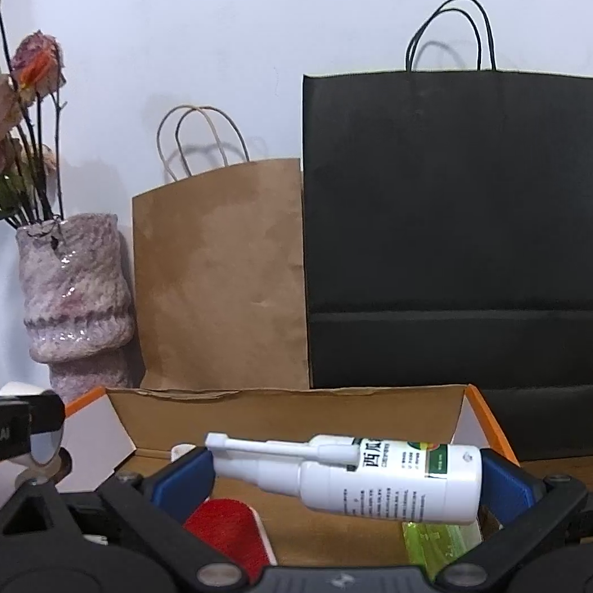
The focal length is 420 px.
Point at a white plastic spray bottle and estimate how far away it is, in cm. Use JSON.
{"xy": [338, 474], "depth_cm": 12.5}
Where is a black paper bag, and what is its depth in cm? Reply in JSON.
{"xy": [460, 222], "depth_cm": 30.1}
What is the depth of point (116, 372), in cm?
42.2
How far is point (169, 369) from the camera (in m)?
0.419
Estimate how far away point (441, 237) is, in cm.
30.5
